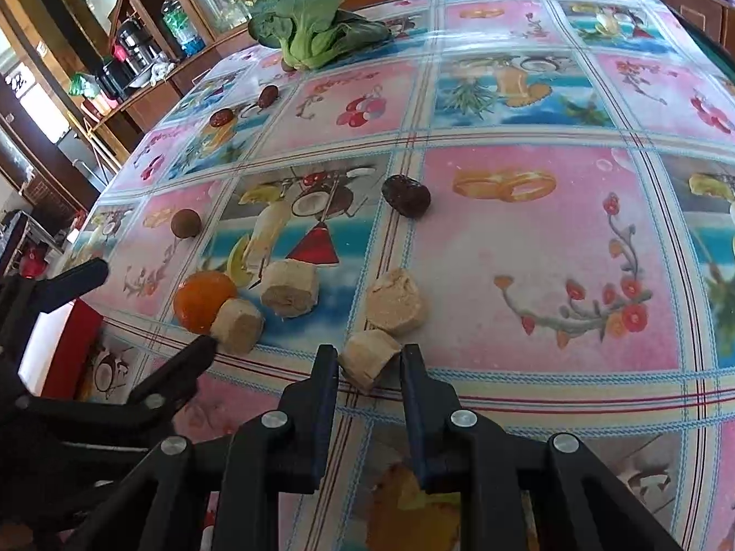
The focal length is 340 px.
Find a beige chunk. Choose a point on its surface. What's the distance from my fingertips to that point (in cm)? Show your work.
Where the fingertips would meet: at (371, 360), depth ≈ 12.9 cm
Beige chunk: at (288, 288), depth ≈ 14.1 cm
Forward = object depth − fingertip depth = 14.1 − 12.9 = 1.2 cm
Right of the fingertips ≈ -3.5 cm
Down from the fingertips ≈ -2.7 cm
Total distance = √(forward² + right² + down²) = √(1.2² + (-3.5)² + (-2.7)²) = 4.6 cm
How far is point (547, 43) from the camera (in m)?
0.233
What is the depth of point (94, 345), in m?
0.204
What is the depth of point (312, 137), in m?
0.242
